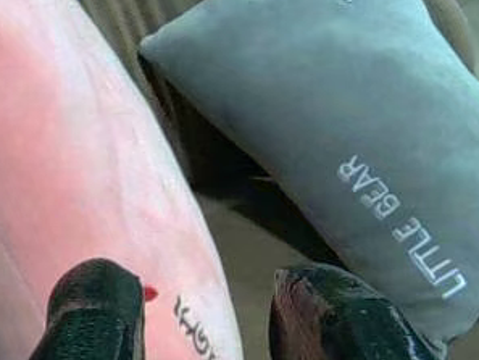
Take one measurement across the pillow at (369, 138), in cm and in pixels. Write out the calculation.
Physical size ≈ 18.9 cm
Endpoints: (295, 202), (460, 62)
Size in the image = √((460 − 295)² + (202 − 62)²) = 216 px
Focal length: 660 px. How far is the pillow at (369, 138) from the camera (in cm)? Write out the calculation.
Distance = focal length × physical size / size in the image = 660 × 18.9 / 216 = 57.7 cm
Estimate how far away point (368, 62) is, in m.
0.566
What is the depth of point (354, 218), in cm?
56.4
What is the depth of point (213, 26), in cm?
61.0
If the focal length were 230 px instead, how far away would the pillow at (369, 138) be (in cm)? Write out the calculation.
Distance = focal length × physical size / size in the image = 230 × 18.9 / 216 = 20.1 cm
